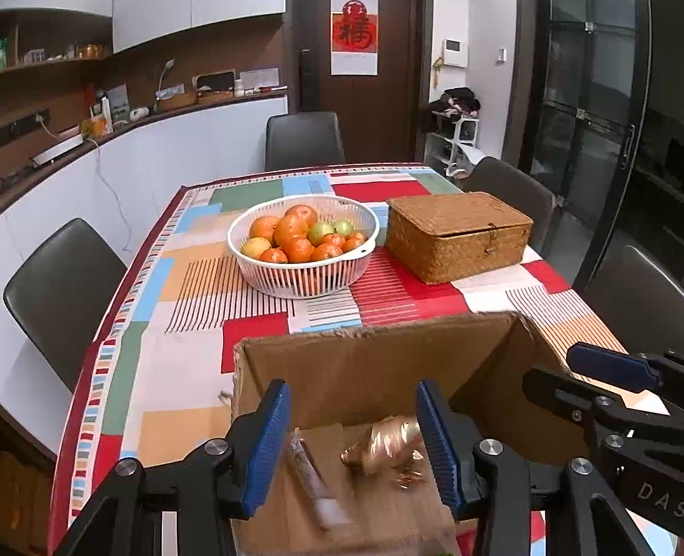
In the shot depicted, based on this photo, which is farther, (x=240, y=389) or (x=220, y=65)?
(x=220, y=65)

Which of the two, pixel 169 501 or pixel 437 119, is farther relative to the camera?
pixel 437 119

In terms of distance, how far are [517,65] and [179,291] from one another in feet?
6.408

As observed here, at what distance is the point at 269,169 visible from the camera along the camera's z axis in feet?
4.903

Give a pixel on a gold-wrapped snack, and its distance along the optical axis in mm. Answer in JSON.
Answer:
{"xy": [388, 446], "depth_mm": 238}

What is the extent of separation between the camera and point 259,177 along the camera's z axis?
100.1 centimetres

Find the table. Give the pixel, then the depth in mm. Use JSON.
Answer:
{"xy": [190, 275], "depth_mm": 551}

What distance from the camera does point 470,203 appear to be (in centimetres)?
57.5

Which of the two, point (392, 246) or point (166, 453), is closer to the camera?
point (166, 453)

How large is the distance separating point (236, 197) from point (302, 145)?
0.781 m

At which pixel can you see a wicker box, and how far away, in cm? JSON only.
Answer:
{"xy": [458, 234], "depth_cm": 47.5}

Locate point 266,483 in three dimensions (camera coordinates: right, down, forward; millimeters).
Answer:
(-23, 59, 78)

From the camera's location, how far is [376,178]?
955 mm

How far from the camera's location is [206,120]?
154.9 cm

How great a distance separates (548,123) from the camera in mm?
1355

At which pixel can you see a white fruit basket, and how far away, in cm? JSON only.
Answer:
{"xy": [304, 244], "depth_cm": 47.3}

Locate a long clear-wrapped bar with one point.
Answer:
(312, 477)

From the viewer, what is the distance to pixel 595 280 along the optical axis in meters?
0.524

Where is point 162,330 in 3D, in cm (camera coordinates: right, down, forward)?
(-28.0, 7.6, 43.4)

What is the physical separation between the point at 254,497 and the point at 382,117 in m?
2.500

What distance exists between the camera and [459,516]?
0.196 ft

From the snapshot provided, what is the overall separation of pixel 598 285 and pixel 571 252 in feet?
3.700
